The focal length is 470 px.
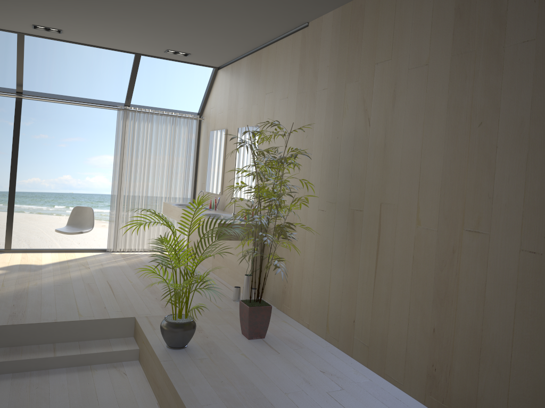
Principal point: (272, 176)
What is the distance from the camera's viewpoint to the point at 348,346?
353cm

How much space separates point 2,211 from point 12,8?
40.5 ft

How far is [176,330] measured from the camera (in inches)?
130

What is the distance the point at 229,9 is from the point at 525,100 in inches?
108

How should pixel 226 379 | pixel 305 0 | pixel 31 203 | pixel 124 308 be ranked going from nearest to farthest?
pixel 226 379 < pixel 305 0 < pixel 124 308 < pixel 31 203

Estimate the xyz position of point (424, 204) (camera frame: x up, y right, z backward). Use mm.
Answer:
(-181, 946, -2934)

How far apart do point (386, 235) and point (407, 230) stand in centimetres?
21

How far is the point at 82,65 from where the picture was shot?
1597cm

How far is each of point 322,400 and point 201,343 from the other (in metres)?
1.12

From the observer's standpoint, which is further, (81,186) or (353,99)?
(81,186)

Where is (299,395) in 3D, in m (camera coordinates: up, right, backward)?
(-1.32, 0.16, -2.82)

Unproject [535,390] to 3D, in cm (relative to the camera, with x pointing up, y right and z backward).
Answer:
(-101, 124, -221)

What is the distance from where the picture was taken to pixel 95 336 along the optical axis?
3880 mm

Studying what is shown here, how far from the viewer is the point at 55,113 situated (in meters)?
15.7

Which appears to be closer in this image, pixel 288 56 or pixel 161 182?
pixel 288 56

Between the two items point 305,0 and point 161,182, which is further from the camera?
point 161,182

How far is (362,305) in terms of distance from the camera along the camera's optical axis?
11.2 feet

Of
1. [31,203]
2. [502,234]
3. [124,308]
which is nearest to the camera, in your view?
[502,234]

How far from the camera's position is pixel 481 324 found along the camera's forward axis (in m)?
2.50

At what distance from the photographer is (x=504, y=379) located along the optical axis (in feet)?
7.74

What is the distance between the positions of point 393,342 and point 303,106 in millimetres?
2236

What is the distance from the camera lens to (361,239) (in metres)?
3.48

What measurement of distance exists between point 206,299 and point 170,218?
99.7 inches
